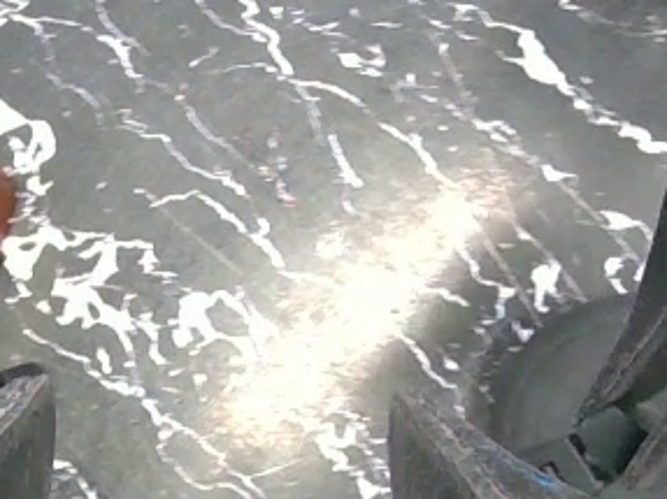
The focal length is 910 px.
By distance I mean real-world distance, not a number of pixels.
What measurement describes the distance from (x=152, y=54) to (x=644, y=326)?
0.284 meters

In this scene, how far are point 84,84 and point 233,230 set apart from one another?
0.329 feet

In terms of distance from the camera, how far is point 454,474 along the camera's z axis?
0.106 metres

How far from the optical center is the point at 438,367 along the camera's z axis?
395 mm

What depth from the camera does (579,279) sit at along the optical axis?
40.6 centimetres

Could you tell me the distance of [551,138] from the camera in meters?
0.421

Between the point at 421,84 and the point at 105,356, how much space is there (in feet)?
0.616

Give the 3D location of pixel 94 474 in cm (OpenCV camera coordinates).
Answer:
(-10.3, 9.7, 37.9)

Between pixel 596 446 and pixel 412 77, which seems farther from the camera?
pixel 412 77

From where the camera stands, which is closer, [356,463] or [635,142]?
[356,463]

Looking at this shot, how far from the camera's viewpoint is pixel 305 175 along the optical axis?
0.413m

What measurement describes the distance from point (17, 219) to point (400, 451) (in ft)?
1.020

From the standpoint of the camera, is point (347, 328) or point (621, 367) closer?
point (621, 367)

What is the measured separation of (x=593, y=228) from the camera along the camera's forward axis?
1.352 ft

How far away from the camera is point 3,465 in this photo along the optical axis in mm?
107

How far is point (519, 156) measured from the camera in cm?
41.9

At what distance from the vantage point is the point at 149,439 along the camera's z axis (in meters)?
0.384

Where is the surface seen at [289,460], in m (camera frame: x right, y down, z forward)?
(-0.019, 0.090, 0.384)

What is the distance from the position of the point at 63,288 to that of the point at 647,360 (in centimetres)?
26.3

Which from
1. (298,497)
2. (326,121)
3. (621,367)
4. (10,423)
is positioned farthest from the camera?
(326,121)

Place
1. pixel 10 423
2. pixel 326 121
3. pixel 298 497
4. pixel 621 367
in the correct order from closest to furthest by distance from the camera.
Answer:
pixel 10 423 → pixel 621 367 → pixel 298 497 → pixel 326 121

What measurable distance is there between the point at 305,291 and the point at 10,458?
292mm

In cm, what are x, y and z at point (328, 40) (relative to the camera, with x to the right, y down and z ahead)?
(-0.3, -9.6, 42.9)
